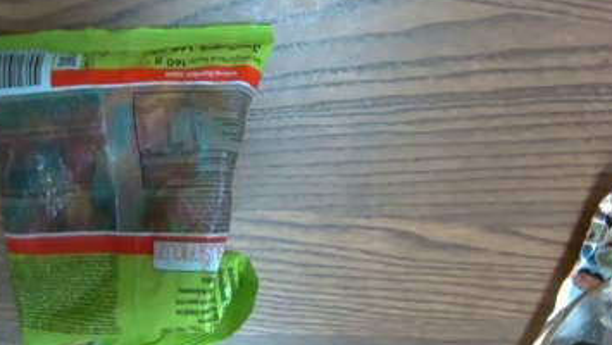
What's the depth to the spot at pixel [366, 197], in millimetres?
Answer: 315 millimetres, roughly.
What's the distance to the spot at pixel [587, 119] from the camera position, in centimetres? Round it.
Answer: Around 34 centimetres.
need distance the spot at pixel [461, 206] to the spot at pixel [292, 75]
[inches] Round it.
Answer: I get 5 inches.
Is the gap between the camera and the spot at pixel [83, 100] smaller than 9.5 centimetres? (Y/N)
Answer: N
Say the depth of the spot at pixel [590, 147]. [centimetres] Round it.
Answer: 34 centimetres, roughly.
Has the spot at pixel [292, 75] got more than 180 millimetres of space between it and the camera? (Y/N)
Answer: Y
